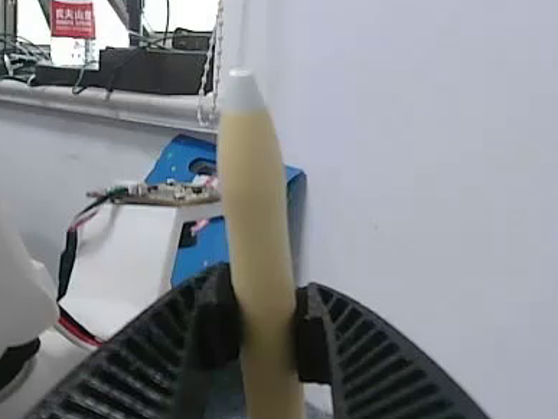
Operator: How far is the spot at pixel (25, 102) from me, looking through this camera?
1) 1859 mm 2) 1324 mm 3) 943 mm 4) 671 mm
Robot: 3) 943 mm
Operator: Quick one: how much further out is the pale ledge at (12, 92) than the spot at pixel (462, 372)?
1) 431 mm 2) 630 mm
Robot: 1) 431 mm
Operator: I need to know which is nearer the camera, the spot at pixel (521, 208) or the blue box at (208, 251).
1) the blue box at (208, 251) 2) the spot at pixel (521, 208)
Robot: 2) the spot at pixel (521, 208)
Operator: Which one is deeper in the image, the spot at pixel (263, 180) or the spot at pixel (330, 28)?
1) the spot at pixel (330, 28) 2) the spot at pixel (263, 180)
Robot: 1) the spot at pixel (330, 28)
Operator: Does the camera see the spot at pixel (214, 153) from a shorter distance than the spot at pixel (430, 147)?
1) No 2) Yes
Robot: 1) No
